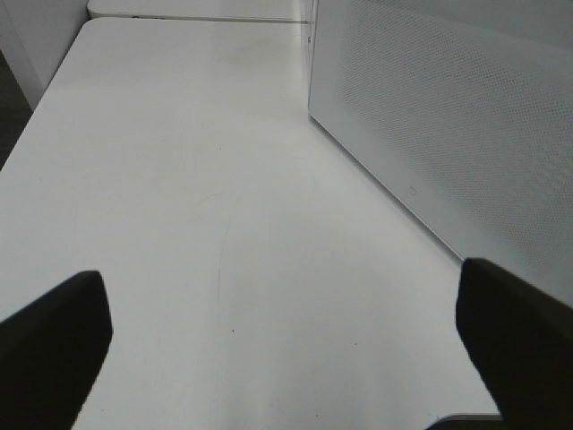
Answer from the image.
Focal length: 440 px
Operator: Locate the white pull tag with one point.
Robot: I don't see a white pull tag.
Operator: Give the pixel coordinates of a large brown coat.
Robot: I can't tell, because I don't see any large brown coat.
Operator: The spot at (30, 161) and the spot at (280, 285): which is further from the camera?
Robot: The spot at (30, 161) is the farther one.
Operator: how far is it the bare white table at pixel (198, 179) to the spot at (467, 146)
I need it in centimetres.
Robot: It's about 27.6 cm.
